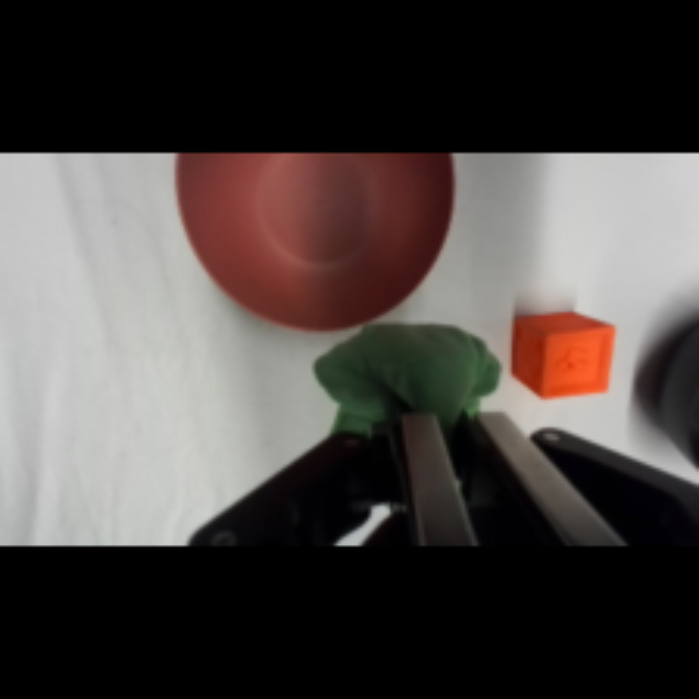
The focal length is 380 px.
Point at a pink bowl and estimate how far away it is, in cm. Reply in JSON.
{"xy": [316, 232], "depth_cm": 29.7}
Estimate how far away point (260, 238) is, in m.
0.290
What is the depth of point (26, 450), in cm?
33.7
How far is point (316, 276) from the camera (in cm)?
30.2
